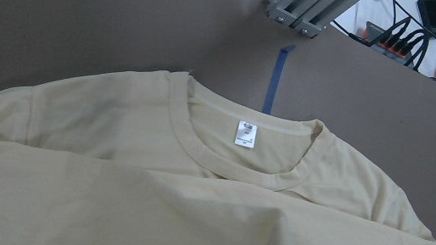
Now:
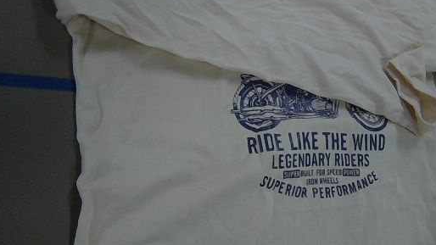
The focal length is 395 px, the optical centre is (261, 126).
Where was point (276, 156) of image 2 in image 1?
out of view
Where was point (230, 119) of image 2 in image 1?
out of view
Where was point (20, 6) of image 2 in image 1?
out of view
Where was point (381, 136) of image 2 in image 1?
out of view
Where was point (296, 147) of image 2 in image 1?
out of view
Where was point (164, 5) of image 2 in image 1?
out of view
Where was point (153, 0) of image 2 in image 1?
out of view
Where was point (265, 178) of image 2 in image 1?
out of view
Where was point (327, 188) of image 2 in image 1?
out of view
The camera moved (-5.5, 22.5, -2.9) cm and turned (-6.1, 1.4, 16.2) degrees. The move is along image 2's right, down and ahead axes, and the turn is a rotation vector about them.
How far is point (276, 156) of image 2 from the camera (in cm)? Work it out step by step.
Match in image 1: out of view, so can't triangulate
Depth by eye ≈ 35.8 cm
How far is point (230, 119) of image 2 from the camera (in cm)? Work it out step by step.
Match in image 1: out of view, so can't triangulate
Depth by eye ≈ 35.0 cm
